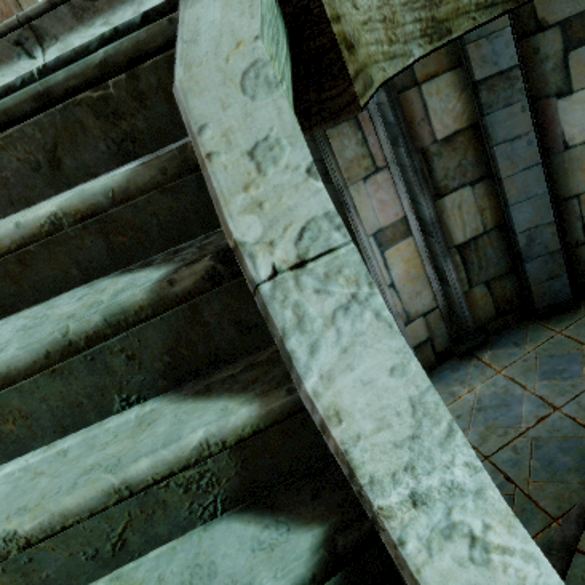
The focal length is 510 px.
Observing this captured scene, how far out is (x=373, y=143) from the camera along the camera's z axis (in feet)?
18.0

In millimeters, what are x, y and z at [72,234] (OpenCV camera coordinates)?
(-625, -168, 1541)

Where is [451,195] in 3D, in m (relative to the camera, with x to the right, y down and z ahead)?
(1.88, -1.13, 5.85)

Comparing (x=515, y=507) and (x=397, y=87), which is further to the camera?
(x=397, y=87)

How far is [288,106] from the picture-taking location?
4.23ft

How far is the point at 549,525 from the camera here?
413cm

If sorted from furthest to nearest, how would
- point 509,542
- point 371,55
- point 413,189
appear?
point 413,189, point 371,55, point 509,542

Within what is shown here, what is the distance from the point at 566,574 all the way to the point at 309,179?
4.10 metres

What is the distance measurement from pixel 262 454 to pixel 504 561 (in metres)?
0.59

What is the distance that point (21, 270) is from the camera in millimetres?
1591

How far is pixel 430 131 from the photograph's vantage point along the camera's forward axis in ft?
18.2

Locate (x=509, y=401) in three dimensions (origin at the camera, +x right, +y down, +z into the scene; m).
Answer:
(2.42, 1.22, 5.49)

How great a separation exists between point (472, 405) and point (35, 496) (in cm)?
524

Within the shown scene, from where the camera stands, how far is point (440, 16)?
2362 millimetres

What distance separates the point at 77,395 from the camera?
1.44 meters

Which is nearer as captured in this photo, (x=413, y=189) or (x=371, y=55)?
(x=371, y=55)

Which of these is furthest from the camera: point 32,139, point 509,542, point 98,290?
point 32,139

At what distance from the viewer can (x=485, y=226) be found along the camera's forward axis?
19.8 feet

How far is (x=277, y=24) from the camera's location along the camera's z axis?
1.47 metres

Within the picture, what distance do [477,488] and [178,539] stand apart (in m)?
0.75

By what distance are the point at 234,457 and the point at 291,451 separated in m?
0.14

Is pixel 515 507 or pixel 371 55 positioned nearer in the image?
pixel 371 55

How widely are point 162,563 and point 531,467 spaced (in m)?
4.39
